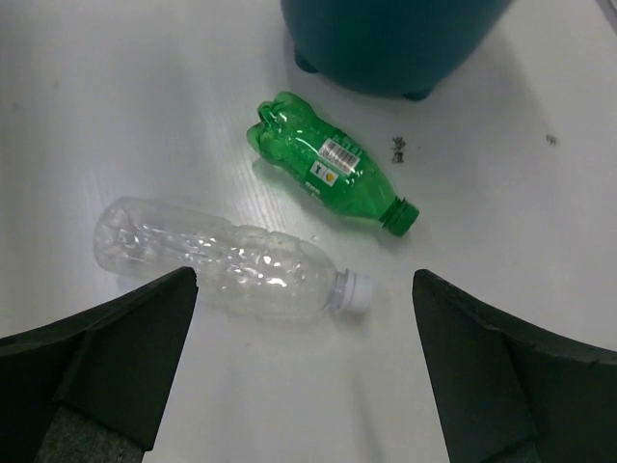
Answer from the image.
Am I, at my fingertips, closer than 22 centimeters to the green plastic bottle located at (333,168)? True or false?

true

